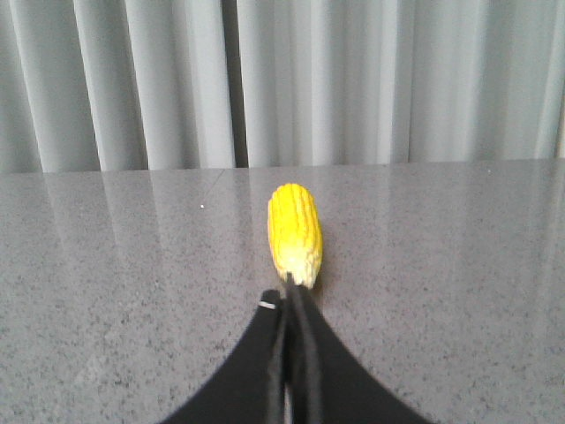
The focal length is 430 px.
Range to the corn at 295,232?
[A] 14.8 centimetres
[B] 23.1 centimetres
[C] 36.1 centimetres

[C]

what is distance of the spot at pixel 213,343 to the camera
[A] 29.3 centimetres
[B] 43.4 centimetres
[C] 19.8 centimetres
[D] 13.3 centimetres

[A]

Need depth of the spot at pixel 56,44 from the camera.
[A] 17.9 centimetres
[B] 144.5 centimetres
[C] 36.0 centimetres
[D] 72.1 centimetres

[D]

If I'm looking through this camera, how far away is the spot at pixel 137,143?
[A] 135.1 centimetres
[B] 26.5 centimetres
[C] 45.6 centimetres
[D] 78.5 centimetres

[D]

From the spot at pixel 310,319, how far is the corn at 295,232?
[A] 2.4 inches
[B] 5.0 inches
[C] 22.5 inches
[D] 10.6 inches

[D]

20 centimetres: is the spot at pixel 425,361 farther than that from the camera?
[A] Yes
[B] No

[A]

